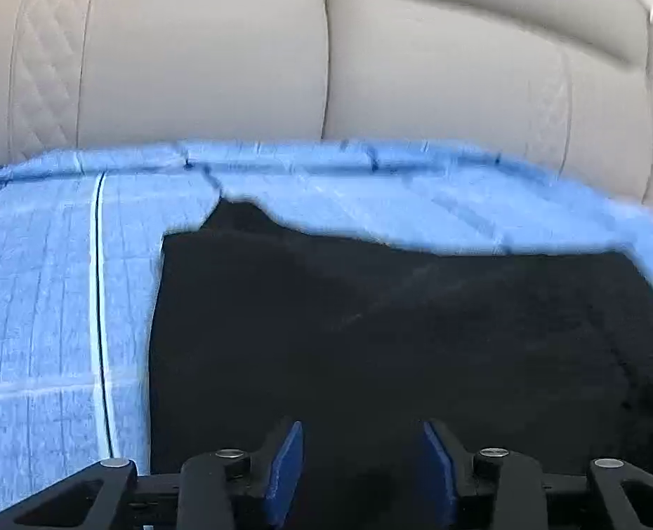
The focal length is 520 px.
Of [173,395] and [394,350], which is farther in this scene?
[394,350]

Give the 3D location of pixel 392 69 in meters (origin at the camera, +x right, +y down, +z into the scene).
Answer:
(0.082, -0.254, 0.638)

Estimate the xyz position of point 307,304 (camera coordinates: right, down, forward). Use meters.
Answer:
(-0.010, 0.021, 0.280)

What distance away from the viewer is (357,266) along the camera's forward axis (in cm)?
31.2

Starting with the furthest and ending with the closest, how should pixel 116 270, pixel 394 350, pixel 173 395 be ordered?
pixel 116 270 > pixel 394 350 > pixel 173 395

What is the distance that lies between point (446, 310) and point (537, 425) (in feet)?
0.322

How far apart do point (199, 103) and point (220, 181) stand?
13.5 centimetres

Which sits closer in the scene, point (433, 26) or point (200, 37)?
point (200, 37)

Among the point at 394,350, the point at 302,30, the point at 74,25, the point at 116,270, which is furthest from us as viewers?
the point at 302,30

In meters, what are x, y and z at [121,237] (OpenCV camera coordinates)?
(-0.145, -0.021, 0.348)

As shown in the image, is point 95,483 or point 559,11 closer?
point 95,483

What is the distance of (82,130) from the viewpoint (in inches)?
20.25

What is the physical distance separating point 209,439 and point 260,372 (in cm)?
4.8

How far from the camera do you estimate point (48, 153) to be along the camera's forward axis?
499 mm

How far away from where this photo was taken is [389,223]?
43.3 cm

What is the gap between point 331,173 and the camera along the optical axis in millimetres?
572

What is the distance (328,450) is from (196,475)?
12.4 centimetres

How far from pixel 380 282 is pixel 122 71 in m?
0.404

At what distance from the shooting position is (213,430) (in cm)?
20.7

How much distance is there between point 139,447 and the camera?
200mm

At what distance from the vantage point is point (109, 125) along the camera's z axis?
0.525 meters

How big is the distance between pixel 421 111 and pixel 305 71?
160mm

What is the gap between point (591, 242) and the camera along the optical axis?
48.7cm
